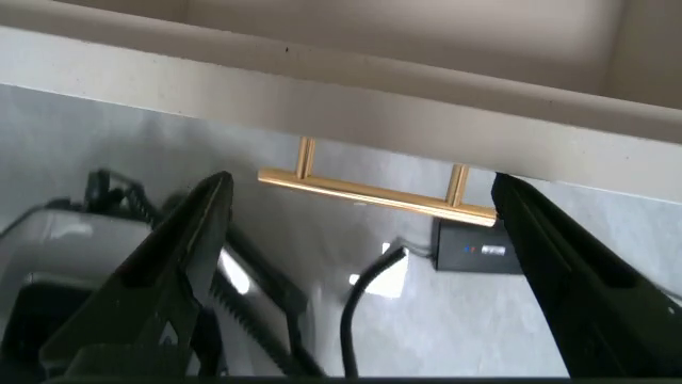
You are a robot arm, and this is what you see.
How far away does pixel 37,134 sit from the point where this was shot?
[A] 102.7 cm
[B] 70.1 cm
[B]
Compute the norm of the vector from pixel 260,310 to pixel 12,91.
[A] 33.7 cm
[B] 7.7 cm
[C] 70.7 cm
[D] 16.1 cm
[C]
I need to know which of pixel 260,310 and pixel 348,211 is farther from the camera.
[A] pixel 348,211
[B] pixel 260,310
[A]
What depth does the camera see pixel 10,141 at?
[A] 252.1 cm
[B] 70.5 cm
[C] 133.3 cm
[B]
